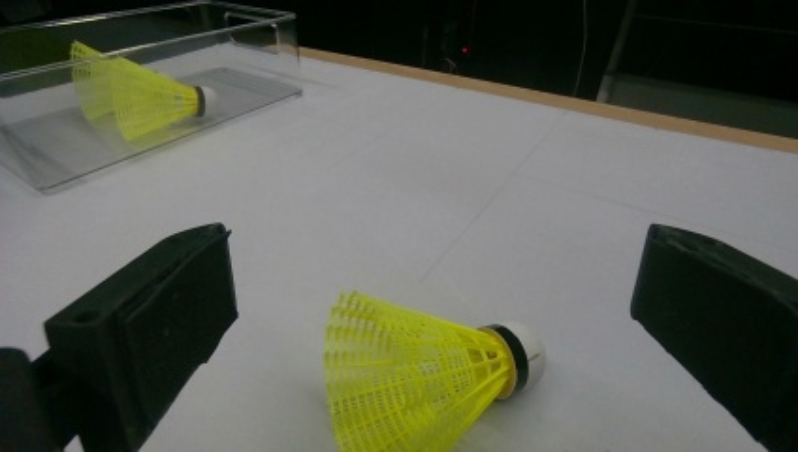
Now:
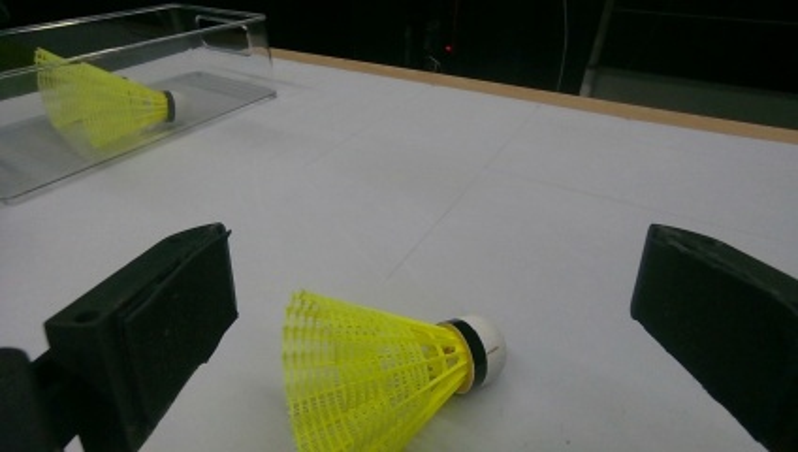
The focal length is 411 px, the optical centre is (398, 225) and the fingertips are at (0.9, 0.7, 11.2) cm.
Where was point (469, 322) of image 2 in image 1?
[510, 328]
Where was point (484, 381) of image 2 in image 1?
[524, 387]
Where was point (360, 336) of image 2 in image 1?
[404, 338]
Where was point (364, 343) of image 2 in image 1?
[408, 345]
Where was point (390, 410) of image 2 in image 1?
[432, 412]
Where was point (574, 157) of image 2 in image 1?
[602, 165]
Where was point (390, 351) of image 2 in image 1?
[434, 354]
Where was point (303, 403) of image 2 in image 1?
[344, 402]
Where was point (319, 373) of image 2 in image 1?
[360, 373]
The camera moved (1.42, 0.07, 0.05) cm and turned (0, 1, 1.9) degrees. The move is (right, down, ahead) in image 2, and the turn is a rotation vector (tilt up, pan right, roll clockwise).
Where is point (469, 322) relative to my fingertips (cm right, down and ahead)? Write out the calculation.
In image 1: (510, 328)
Lens distortion: small
Corrected for the turn = (510, 328) rotated by (0, -1, -1.9) degrees = (506, 324)
Disparity in x = 506 - 469 = 37 px
Pixels from centre = 506 - 398 = 108 px
Depth = (focal length × move right - pixels from centre × move ahead) / disparity = (411 × 1.42 - 108 × 0.05) / 37 = (583.62 - 5.4) / 37 = 578.22 / 37 = 15.6 cm
Right of the camera = (x - centre x) × depth / focal length = (469 - 398) × 15.6 / 411 = 2.7 cm
Down from the camera = (y - centre y) × depth / focal length = (322 - 225) × 15.6 / 411 = 3.7 cm
From the fingertips = (right, down, depth) - fingertips = (2.7, 3.7, 15.6) - (0.9, 0.7, 11.2) = (1.8, 3.0, 4.4) cm
If I closed now, would that point be between the fingertips? no
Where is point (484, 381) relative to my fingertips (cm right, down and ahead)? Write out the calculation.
In image 1: (524, 387)
Lens distortion: small
Corrected for the turn = (524, 387) rotated by (0, -1, -1.9) degrees = (521, 382)
Disparity in x = 521 - 484 = 37 px
Pixels from centre = 521 - 398 = 123 px
Depth = (focal length × move right - pixels from centre × move ahead) / disparity = (411 × 1.42 - 123 × 0.05) / 37 = (583.62 - 6.15) / 37 = 577.47 / 37 = 15.6 cm
Right of the camera = (x - centre x) × depth / focal length = (484 - 398) × 15.6 / 411 = 3.3 cm
Down from the camera = (y - centre y) × depth / focal length = (381 - 225) × 15.6 / 411 = 5.9 cm
From the fingertips = (right, down, depth) - fingertips = (3.3, 5.9, 15.6) - (0.9, 0.7, 11.2) = (2.4, 5.2, 4.4) cm
If I closed now, would that point be between the fingertips? no
